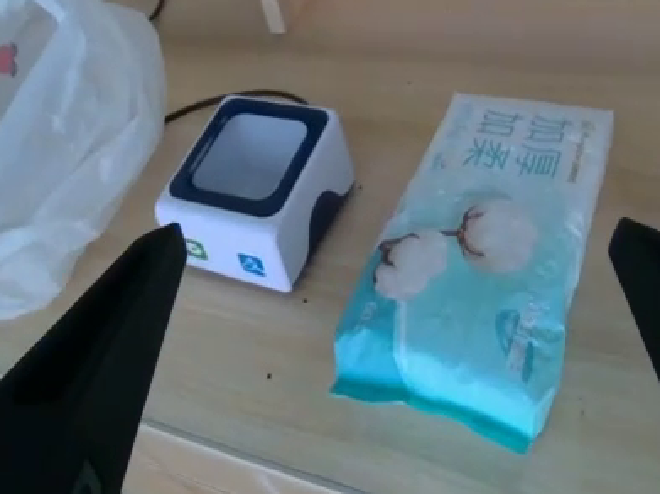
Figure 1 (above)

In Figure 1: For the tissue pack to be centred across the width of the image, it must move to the left.
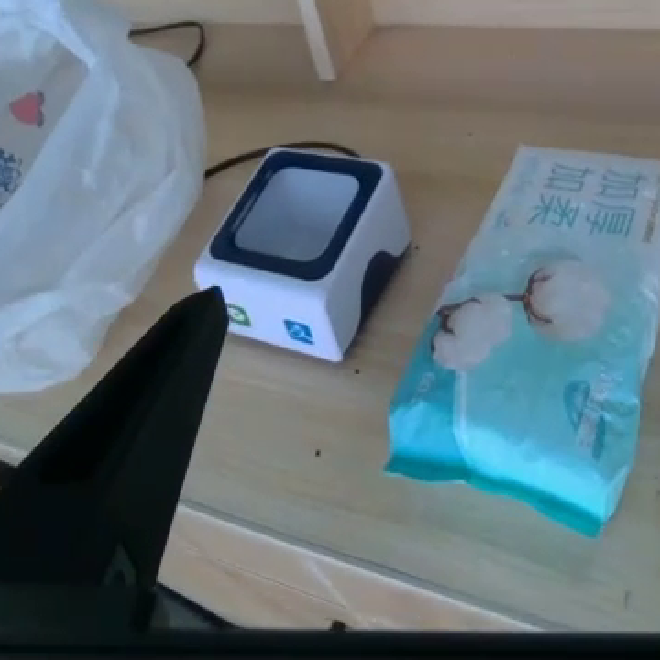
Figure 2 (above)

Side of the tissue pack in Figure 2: right.
